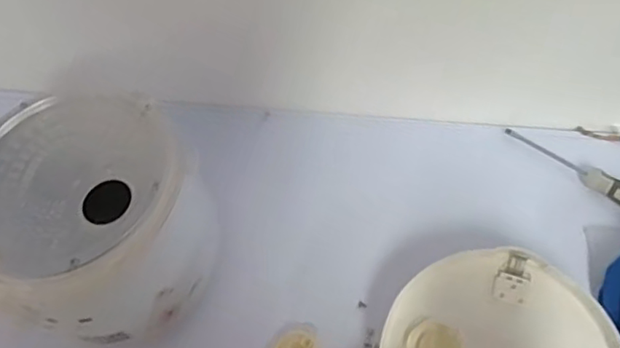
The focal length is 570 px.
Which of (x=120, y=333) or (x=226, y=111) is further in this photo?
(x=226, y=111)

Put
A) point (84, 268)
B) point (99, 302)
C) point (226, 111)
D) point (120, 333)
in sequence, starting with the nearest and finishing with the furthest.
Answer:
point (84, 268), point (99, 302), point (120, 333), point (226, 111)

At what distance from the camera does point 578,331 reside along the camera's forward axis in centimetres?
53.1

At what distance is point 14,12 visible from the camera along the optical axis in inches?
34.87

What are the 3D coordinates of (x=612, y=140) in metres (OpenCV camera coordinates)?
(0.360, -0.042, 0.682)

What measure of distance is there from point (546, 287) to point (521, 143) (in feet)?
0.697

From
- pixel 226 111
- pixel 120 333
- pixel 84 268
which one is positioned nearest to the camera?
pixel 84 268

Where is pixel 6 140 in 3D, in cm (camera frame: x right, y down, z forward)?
(-27.8, -3.1, 51.1)

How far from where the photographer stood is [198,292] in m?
0.587

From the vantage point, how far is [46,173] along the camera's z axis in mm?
495

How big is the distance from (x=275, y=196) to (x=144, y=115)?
27.6cm

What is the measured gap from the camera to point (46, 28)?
37.49 inches

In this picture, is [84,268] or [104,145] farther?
[104,145]

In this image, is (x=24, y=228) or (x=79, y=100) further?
(x=79, y=100)

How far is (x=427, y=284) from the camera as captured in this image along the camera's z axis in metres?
0.556

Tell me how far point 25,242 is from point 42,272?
1.52 inches

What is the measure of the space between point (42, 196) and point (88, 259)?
0.270 feet

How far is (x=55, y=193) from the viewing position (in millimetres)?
484

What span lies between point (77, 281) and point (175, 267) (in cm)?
9.4

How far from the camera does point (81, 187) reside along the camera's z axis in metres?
0.486

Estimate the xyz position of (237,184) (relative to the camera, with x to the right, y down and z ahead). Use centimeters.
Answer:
(-9.4, 1.2, 73.0)

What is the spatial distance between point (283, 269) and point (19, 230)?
14.25 inches

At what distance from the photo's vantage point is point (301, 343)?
1.889 ft
